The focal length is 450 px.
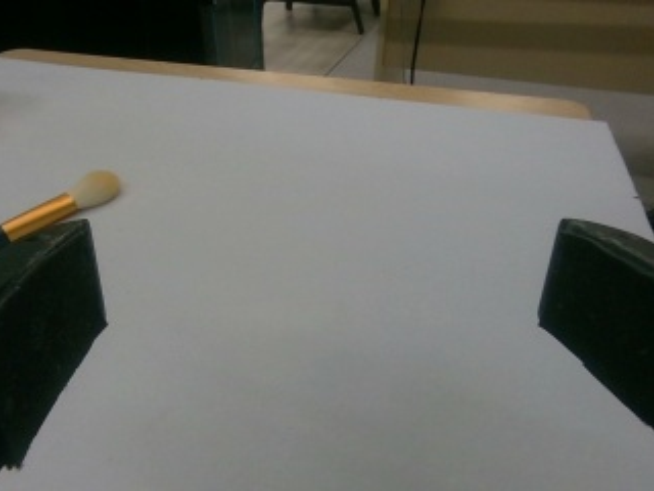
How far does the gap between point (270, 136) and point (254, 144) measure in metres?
0.019

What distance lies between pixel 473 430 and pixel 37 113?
46.6cm

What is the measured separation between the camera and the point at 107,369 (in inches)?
7.73

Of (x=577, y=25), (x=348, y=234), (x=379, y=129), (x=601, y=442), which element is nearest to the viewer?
(x=601, y=442)

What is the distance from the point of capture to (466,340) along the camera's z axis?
21.4cm

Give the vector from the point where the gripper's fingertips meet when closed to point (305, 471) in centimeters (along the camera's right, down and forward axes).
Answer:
(-0.7, 7.8, 5.3)

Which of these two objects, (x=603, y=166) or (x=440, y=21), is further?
(x=440, y=21)

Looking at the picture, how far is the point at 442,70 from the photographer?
1.537m

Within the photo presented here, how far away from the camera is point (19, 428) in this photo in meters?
0.060

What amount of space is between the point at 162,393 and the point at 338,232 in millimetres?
138

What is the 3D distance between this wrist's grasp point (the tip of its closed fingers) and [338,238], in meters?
0.158

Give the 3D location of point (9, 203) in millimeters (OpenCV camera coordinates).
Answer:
(-226, -30, 296)

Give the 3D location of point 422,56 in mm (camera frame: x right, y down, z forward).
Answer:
(319, -642, 1534)

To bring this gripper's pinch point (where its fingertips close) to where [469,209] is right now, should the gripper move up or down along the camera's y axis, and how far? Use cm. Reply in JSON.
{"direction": "up", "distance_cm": 2.9}

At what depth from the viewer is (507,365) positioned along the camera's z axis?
0.204 metres

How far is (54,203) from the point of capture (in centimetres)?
27.9

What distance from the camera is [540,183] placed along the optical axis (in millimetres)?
317

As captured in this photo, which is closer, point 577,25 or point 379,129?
point 379,129

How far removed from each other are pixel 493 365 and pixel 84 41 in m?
1.520

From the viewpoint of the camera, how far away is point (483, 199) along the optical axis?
0.302m

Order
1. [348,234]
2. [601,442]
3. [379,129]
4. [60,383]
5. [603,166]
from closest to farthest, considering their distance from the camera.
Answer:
[60,383], [601,442], [348,234], [603,166], [379,129]

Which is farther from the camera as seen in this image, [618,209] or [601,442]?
[618,209]

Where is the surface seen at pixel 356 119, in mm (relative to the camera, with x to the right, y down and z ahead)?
(26, -113, 402)

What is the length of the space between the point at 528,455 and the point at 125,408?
16.2 centimetres

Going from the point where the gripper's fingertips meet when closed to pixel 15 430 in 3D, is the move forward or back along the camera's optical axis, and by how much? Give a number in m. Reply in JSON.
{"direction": "back", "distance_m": 0.053}

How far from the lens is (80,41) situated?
128.3 centimetres

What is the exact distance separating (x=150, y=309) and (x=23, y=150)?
24.3cm
